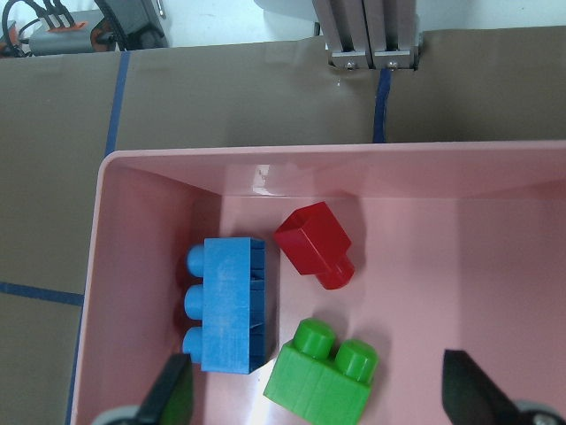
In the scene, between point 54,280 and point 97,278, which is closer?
point 97,278

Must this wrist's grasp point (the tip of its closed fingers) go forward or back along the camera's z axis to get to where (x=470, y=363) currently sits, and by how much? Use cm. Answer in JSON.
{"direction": "back", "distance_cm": 2.9}

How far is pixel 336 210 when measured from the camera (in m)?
0.32

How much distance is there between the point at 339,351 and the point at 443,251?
10.1cm

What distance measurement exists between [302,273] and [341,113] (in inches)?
5.10

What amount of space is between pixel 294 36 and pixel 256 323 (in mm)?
298

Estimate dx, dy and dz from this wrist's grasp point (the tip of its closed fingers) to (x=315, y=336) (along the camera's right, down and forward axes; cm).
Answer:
(0.9, 2.5, 11.5)

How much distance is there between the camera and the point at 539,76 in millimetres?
289

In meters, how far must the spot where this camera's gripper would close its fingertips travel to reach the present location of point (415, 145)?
0.12

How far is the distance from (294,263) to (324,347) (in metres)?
0.06

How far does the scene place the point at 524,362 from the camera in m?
0.27

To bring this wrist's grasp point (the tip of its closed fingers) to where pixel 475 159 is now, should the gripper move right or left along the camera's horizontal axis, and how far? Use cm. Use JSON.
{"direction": "right", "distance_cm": 8.6}

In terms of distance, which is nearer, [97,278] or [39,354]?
[97,278]

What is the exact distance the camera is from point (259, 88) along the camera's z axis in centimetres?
35.0

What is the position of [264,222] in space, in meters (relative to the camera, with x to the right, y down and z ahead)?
(-0.016, 0.008, 0.332)

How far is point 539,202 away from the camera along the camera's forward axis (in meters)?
0.28

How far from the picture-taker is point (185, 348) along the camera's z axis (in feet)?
1.00

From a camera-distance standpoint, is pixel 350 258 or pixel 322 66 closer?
pixel 350 258

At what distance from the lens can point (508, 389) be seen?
26.9 cm

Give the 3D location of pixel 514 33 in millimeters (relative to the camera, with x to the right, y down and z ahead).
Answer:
(167, -131, 298)

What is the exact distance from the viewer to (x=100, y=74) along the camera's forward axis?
40.2cm

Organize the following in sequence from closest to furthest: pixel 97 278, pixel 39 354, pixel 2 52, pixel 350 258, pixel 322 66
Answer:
pixel 97 278, pixel 350 258, pixel 322 66, pixel 39 354, pixel 2 52

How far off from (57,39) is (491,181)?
49.8cm

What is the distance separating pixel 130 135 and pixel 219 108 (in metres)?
0.09

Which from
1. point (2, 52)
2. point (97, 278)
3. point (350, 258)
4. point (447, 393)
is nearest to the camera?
point (447, 393)

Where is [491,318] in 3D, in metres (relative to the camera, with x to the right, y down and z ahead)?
(0.139, 0.071, 0.277)

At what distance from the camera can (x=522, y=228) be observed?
0.28m
